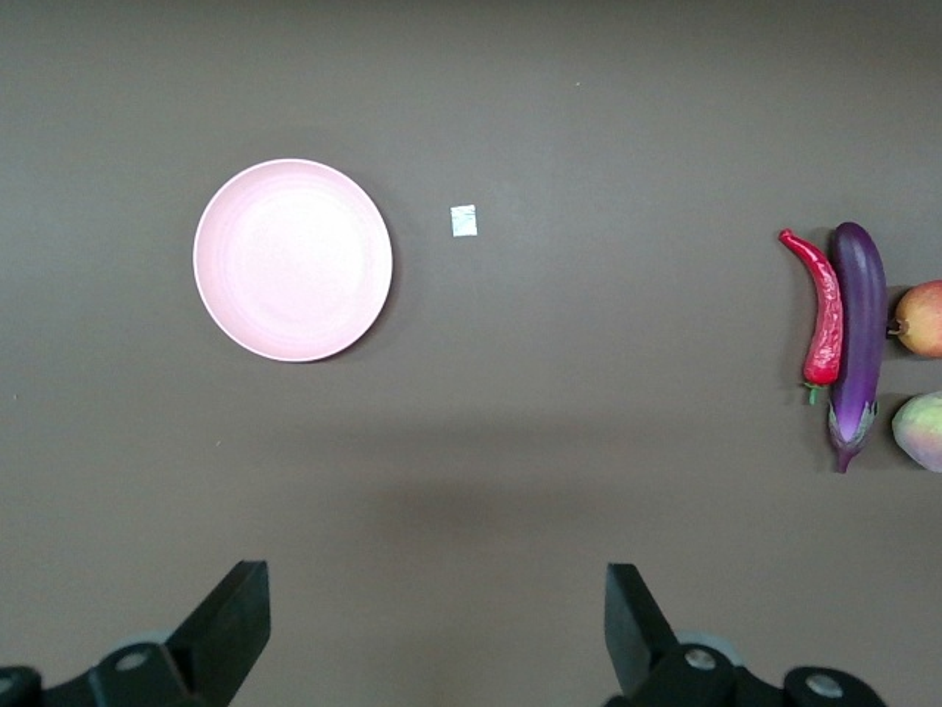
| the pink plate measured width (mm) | 196 |
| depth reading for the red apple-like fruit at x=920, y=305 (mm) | 537 |
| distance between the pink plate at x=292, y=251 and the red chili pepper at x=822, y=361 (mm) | 538 |
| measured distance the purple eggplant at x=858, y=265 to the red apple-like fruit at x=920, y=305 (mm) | 68 |
